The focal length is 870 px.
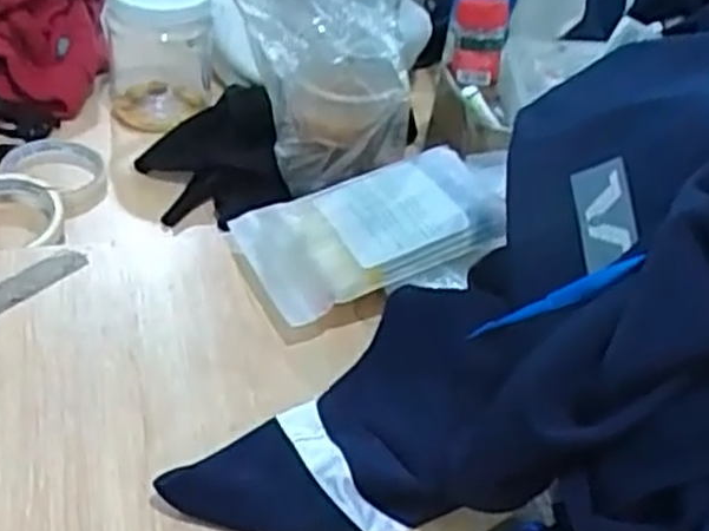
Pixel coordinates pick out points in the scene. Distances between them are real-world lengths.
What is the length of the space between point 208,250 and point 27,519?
0.807 feet

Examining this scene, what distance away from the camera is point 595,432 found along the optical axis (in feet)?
1.296

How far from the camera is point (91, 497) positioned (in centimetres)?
45.4

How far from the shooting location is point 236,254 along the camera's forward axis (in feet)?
2.044

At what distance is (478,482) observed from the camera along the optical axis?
426 mm

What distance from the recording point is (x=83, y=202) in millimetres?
710

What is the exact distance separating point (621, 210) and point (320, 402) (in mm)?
195

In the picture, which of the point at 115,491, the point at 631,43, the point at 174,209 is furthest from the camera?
the point at 174,209

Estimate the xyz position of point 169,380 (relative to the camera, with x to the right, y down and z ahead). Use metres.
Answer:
(-0.114, 0.071, 0.525)

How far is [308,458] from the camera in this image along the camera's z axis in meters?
0.468

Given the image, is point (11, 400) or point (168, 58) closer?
point (11, 400)

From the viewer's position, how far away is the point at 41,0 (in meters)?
0.785

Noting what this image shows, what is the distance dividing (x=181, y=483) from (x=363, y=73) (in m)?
0.341

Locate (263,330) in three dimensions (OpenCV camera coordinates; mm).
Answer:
(-61, 44, 575)

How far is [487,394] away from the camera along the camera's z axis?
1.437ft

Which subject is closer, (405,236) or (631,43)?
(631,43)

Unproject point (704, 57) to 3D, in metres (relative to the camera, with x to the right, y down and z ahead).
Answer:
(0.193, -0.115, 0.500)

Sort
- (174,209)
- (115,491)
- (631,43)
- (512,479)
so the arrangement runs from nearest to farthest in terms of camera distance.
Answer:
(512,479) → (115,491) → (631,43) → (174,209)

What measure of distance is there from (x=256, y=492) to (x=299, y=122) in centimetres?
32.2

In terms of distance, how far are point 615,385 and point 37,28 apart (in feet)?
2.066

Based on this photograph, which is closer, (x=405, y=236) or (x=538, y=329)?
(x=538, y=329)

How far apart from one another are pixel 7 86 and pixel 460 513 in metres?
0.560

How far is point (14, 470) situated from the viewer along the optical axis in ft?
1.499
